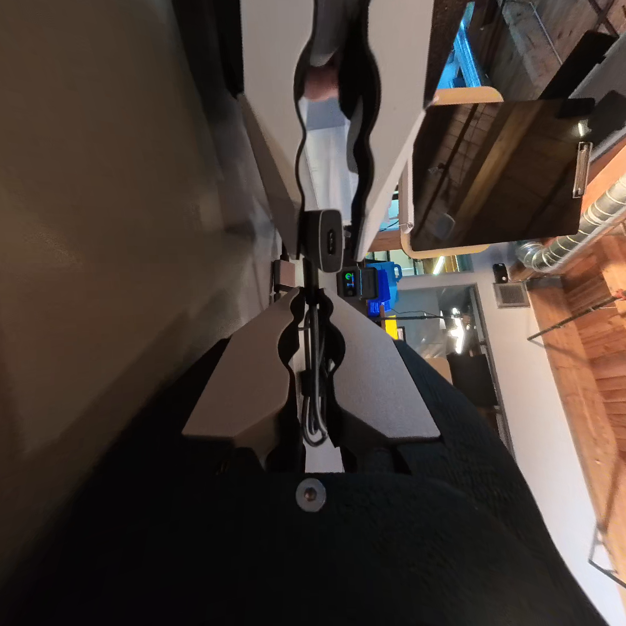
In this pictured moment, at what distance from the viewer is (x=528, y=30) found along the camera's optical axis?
379.7 centimetres

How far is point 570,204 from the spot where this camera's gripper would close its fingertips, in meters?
0.818

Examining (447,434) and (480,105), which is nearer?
(447,434)

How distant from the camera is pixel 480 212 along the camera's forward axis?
0.606 meters

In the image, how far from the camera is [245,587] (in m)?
0.040

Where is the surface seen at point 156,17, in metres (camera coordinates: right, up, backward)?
(-0.052, 0.098, -0.087)

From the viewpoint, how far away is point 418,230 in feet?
1.964

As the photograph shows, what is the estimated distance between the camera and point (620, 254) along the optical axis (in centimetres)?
253.2

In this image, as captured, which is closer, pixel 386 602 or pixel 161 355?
pixel 386 602

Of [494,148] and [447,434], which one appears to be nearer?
[447,434]

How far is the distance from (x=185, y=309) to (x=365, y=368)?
0.216 feet

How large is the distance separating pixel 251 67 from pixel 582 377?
4.706 m

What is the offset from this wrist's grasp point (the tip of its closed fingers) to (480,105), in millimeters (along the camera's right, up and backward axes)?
(355, 425, -402)

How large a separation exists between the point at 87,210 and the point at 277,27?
0.292 ft

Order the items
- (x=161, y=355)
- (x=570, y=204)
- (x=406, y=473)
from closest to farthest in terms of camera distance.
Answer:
(x=406, y=473) → (x=161, y=355) → (x=570, y=204)

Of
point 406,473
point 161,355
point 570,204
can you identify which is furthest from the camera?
point 570,204

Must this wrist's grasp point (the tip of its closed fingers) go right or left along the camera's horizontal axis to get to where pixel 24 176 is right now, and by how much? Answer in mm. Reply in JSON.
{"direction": "left", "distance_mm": 55}

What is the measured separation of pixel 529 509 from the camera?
51mm

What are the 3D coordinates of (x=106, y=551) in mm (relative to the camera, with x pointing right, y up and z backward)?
(-34, -40, -44)

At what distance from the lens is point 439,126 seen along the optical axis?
55.4 cm

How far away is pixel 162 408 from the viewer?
7.1cm

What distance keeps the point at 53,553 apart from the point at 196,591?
3.7cm

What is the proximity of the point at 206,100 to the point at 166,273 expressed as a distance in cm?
8.5

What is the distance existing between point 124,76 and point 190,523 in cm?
11.2

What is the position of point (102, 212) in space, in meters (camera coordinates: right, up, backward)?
(-0.053, 0.025, -0.066)

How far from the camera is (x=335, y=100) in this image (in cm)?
25.2

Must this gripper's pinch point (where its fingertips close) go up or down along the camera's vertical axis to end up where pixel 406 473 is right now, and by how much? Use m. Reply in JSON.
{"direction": "down", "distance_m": 0.049}
